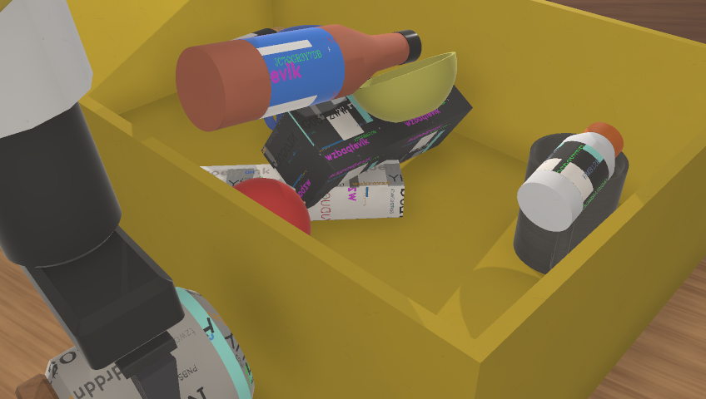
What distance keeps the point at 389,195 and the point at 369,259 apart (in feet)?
0.22

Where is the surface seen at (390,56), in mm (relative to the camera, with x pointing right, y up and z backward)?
(33, 124, -593)

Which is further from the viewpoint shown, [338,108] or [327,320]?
[338,108]

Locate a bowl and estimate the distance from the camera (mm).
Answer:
[409, 89], 553 mm

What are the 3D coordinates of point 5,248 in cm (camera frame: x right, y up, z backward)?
(-13.8, -1.9, -27.1)

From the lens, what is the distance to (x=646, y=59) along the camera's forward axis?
1.890 feet

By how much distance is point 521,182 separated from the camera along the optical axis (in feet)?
2.24

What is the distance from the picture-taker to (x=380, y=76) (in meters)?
0.64

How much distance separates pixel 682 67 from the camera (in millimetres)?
558

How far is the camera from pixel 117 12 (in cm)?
73.9

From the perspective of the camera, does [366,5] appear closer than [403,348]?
No

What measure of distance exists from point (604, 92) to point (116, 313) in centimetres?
50.1

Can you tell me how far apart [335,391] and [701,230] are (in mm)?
329

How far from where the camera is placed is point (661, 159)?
605 millimetres

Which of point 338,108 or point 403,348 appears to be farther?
point 338,108

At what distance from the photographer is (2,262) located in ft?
1.91

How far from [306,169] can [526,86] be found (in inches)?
9.59

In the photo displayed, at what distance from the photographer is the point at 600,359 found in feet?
1.47
